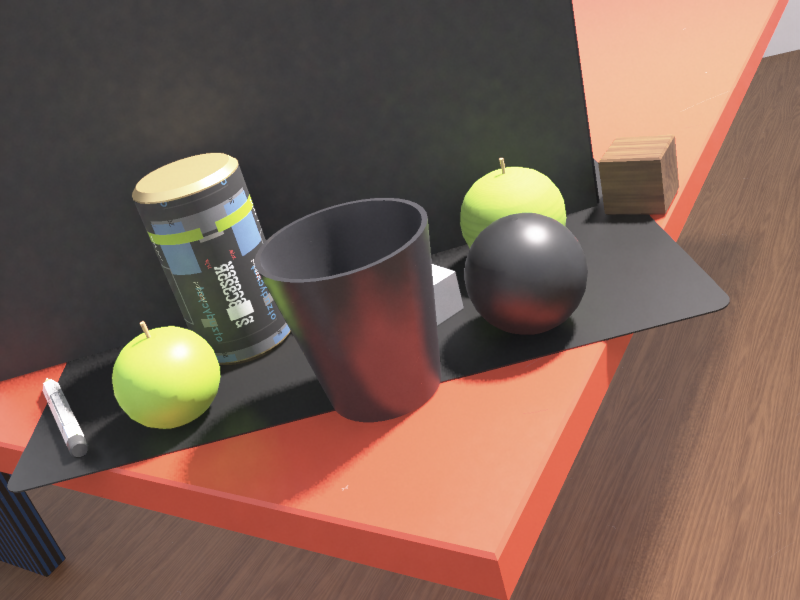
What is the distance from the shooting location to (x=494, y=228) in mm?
454

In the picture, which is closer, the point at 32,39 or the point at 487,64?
the point at 32,39

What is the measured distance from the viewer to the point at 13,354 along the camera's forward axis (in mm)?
582

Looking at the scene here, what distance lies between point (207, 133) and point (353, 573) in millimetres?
1123

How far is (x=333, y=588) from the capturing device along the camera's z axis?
1464 mm

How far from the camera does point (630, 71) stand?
864 mm

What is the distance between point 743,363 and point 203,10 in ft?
4.98

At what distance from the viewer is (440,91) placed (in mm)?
547

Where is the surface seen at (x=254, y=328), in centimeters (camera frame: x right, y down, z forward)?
(-9.1, 1.8, 51.7)

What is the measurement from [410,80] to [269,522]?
294mm

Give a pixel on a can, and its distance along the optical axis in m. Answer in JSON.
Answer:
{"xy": [212, 254], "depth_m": 0.489}

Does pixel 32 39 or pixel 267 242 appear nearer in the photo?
pixel 267 242

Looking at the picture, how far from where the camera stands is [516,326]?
452 millimetres

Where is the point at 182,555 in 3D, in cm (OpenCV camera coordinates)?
(-43.0, 50.5, 163.3)

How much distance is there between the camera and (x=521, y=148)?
1.883 feet

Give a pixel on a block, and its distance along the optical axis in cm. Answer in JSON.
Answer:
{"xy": [639, 175], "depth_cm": 55.8}

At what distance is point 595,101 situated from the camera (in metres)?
0.81

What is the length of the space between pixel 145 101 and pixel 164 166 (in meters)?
0.04

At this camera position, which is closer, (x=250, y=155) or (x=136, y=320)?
(x=250, y=155)
